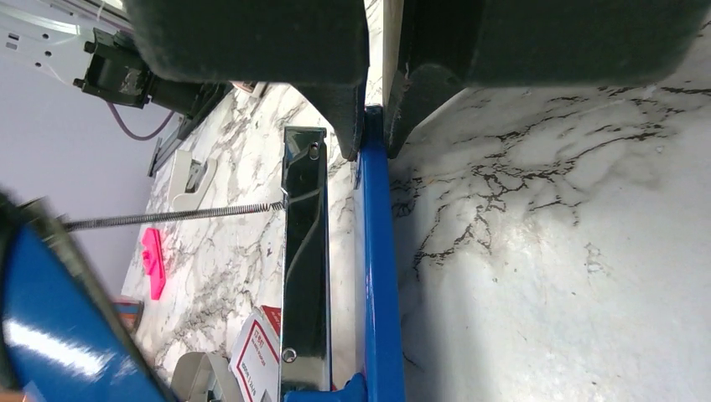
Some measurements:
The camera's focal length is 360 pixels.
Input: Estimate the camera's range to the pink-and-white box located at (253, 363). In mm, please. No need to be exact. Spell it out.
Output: One hundred sixty-five millimetres.
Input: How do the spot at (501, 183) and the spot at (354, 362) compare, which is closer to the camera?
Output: The spot at (501, 183).
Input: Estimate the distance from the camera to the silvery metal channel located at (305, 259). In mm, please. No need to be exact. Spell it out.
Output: One hundred twenty-six millimetres.
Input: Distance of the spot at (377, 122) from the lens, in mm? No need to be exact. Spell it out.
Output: One hundred two millimetres.
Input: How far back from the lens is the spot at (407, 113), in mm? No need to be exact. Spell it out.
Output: Ninety-five millimetres.
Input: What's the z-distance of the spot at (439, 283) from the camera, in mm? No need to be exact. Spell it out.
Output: One hundred eighteen millimetres.
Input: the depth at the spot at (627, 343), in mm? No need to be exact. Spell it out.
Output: Seventy-six millimetres.
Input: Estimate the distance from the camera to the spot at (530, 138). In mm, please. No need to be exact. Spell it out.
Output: One hundred seven millimetres.
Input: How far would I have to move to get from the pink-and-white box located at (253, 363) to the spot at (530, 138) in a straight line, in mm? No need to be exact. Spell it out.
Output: One hundred forty-eight millimetres.
